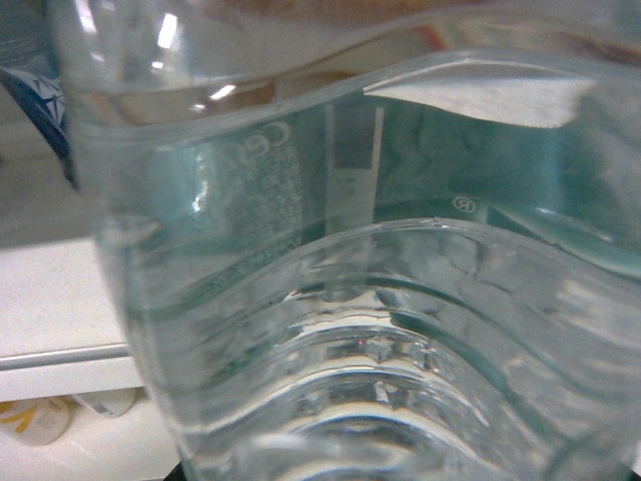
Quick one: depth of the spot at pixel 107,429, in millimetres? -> 556 millimetres
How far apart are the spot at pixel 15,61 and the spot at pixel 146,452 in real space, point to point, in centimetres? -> 47.0 centimetres
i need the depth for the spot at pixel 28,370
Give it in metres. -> 0.296 metres
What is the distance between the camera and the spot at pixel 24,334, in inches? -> 12.5 inches
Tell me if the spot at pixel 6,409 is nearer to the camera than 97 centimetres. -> Yes
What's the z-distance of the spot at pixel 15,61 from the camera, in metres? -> 0.342 metres
